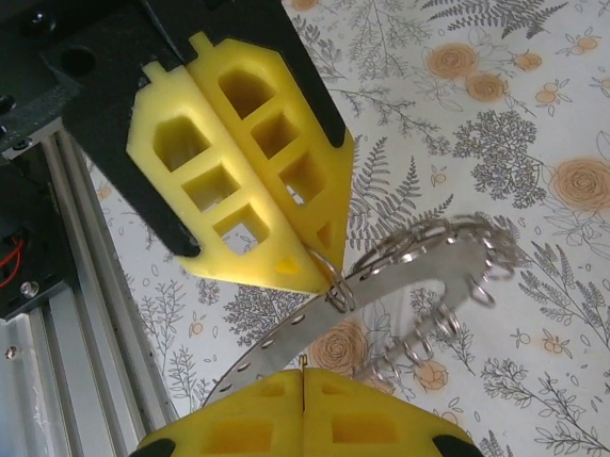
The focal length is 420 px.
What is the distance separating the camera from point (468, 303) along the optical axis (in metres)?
0.257

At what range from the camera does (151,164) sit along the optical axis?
3.24 inches

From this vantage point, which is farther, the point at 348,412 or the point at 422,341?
the point at 422,341

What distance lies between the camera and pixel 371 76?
1.187 feet

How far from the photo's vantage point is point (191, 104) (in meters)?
0.084

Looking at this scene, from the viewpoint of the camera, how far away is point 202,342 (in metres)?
0.287

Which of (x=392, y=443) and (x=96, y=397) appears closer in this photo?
(x=392, y=443)

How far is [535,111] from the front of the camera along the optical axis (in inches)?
12.07

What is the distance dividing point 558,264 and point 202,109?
9.79 inches

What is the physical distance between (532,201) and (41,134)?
0.278 metres

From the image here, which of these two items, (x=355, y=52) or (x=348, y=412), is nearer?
(x=348, y=412)

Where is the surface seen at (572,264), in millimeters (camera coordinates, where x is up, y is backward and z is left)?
(-22, -252, -162)

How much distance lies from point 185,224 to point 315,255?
32 mm

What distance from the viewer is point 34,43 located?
7.7 cm

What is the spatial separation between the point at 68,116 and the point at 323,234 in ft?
0.196

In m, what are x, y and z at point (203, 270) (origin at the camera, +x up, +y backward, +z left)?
(-0.009, -0.090, 0.022)

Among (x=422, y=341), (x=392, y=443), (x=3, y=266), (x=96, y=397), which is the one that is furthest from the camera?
(x=3, y=266)

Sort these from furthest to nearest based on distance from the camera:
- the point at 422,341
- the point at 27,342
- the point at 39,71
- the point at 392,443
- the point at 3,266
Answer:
the point at 3,266 > the point at 27,342 > the point at 422,341 > the point at 39,71 > the point at 392,443

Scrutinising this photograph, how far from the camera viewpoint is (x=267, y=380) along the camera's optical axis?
8.3cm

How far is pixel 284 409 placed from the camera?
71 mm

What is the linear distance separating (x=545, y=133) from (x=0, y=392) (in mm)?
445

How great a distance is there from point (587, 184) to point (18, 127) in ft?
1.009

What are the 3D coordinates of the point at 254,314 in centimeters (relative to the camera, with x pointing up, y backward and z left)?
(-6.0, -28.7, 3.5)
